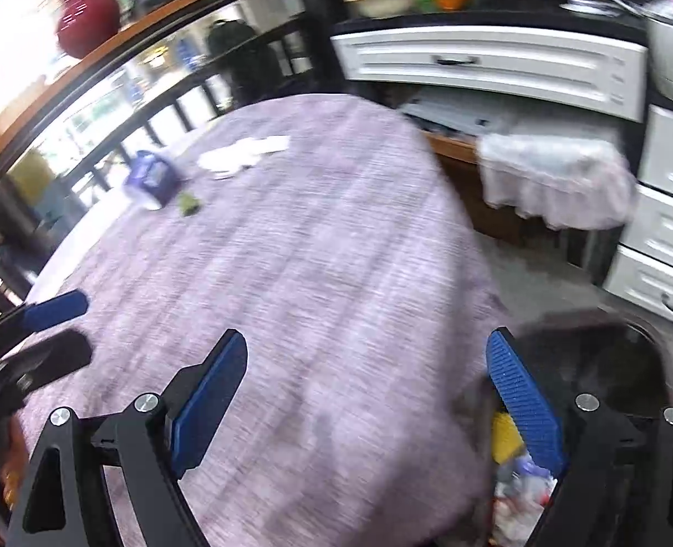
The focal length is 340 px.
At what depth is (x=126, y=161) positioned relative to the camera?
1.100 meters

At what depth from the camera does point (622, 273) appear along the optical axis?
2.010 ft

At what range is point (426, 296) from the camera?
18.8cm

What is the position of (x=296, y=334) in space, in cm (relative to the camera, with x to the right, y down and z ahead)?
(-2.4, 3.7, 20.6)

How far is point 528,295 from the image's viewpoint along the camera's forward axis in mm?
867

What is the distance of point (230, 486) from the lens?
0.155 m

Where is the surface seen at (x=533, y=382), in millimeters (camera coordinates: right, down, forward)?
(52, 30, 77)

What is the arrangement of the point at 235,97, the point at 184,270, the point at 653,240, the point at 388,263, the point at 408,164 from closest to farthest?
the point at 388,263
the point at 408,164
the point at 184,270
the point at 653,240
the point at 235,97

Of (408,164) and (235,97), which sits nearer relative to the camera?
(408,164)

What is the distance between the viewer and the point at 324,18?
1152mm

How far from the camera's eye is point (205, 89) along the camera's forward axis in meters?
1.182

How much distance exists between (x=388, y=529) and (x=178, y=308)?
0.740ft

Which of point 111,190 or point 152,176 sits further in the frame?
point 111,190

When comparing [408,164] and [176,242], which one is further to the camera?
[176,242]

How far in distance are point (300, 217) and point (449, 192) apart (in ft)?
0.398

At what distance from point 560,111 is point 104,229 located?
3.219 feet

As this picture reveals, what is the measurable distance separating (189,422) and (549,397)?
0.090 m

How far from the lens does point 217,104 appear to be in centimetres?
124.9

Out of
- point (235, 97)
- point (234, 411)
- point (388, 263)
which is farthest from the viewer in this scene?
point (235, 97)

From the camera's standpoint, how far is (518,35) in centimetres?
44.1

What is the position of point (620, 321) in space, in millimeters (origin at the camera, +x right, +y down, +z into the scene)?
(296, 59, 265)

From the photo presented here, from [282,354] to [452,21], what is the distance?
2.306ft

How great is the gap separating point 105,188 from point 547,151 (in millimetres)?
1455
